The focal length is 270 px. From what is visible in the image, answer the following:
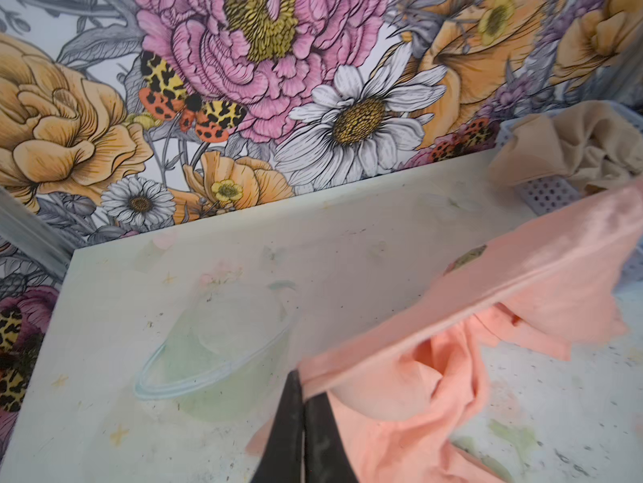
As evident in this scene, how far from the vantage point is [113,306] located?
452 millimetres

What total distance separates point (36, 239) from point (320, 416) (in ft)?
2.189

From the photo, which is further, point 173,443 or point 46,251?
point 46,251

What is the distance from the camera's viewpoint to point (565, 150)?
1.606 ft

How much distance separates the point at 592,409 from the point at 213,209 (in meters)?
0.656

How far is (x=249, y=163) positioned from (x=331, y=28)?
0.811 ft

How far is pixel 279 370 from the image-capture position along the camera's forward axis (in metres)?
0.392

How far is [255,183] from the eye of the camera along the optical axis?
1.799ft

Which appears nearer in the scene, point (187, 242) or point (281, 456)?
point (281, 456)

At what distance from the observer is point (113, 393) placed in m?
0.379

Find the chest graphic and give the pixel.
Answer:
(469, 254)

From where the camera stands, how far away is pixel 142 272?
49.1cm

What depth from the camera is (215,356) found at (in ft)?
1.328

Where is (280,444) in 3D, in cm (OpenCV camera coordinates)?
(-1.0, 4.5, 6.5)

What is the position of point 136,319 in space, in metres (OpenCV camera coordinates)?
(-0.312, 0.122, 0.439)

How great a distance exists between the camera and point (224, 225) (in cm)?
54.6

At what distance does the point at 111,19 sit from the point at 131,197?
0.276m

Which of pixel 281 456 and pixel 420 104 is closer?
pixel 281 456
